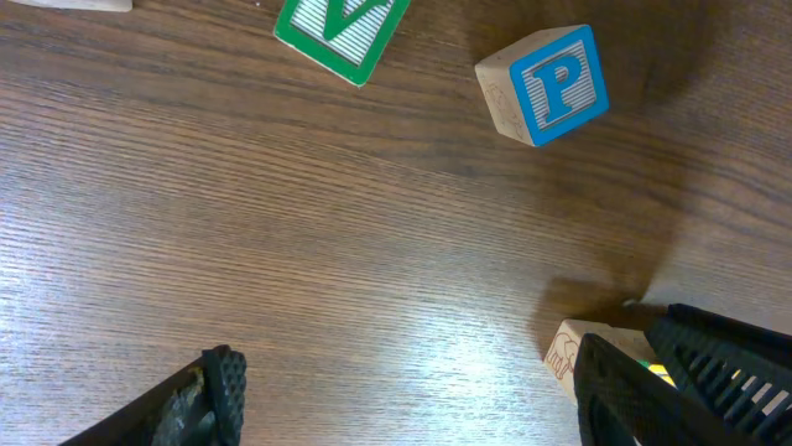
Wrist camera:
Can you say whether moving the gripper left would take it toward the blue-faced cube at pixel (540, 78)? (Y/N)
N
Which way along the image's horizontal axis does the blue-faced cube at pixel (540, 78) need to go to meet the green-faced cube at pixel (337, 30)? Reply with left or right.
left
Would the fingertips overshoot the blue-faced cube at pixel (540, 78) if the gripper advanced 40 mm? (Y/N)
N
